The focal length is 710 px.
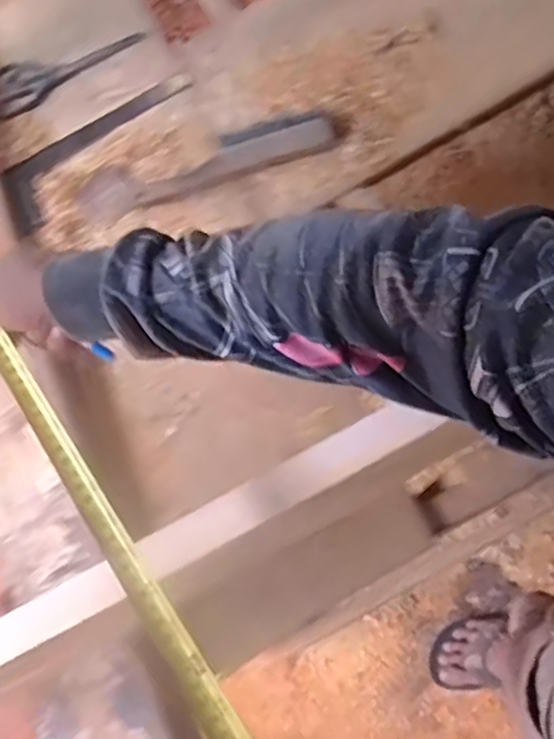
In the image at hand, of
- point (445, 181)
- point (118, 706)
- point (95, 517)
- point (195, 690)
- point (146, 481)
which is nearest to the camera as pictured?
point (195, 690)

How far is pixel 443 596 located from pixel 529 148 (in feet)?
3.082

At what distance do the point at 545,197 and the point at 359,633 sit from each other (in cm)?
94.9

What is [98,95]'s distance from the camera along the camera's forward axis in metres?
0.864

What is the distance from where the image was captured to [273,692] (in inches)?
54.09

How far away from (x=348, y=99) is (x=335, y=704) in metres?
1.066

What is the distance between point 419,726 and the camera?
128.6cm

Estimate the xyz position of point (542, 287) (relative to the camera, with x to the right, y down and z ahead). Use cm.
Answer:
(10.1, -3.1, 26.4)

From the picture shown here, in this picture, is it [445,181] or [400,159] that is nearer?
[400,159]

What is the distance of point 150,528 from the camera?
0.692 m

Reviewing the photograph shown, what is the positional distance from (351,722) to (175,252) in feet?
3.805

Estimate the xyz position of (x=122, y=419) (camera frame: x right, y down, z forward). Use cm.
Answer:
(-14.7, 4.6, 70.0)

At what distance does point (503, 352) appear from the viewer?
0.912 ft

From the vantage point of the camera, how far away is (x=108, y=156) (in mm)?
811

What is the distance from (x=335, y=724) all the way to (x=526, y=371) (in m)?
1.234

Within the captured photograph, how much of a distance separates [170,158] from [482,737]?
1.073 m

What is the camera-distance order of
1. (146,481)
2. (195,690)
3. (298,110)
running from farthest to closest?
(298,110)
(146,481)
(195,690)

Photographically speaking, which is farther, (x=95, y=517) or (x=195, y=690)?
(x=95, y=517)

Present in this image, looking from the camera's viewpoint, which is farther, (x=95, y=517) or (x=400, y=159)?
(x=400, y=159)

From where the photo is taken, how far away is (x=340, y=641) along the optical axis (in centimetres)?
135.2

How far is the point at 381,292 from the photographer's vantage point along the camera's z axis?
33.8cm

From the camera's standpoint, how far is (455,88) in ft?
2.374

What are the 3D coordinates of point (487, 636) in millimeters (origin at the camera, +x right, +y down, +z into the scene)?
(377, 471, 1304)
